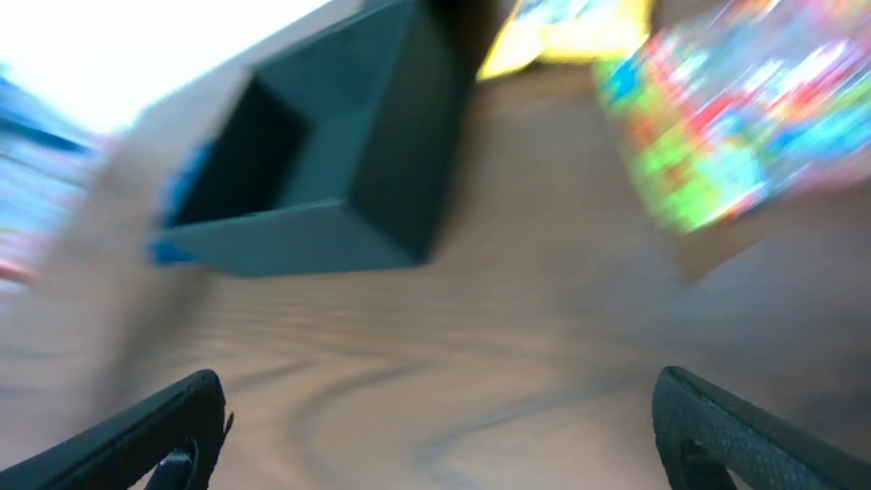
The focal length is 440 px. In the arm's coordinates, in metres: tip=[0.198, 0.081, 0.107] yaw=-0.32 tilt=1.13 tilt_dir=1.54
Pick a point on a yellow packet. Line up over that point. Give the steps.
Yellow packet: at (558, 31)
Going straight down, the gripper lands at: (583, 477)
Error right in the picture ≈ 0.040 m, after correcting for the viewing angle (in raw pixels, the point is left of the landing spot)
Error up in the picture ≈ 0.257 m
Picture right, in the arm's axes = (cos(yaw), sin(yaw)) = (cos(-0.32), sin(-0.32)) = (0.949, -0.315)
Picture up, in the arm's axes = (-sin(yaw), cos(yaw)) = (0.315, 0.949)
Move = error right × picture right + error up × picture up = 0.040 × (0.949, -0.315) + 0.257 × (0.315, 0.949) = (0.119, 0.231) m
New position = tip + move = (0.198, 0.081) + (0.119, 0.231) = (0.317, 0.312) m
Distance to move = √(0.119² + 0.231²) = 0.260 m
Lined up before the move (within 0.02 m)? 0.260 ≥ 0.02, so no
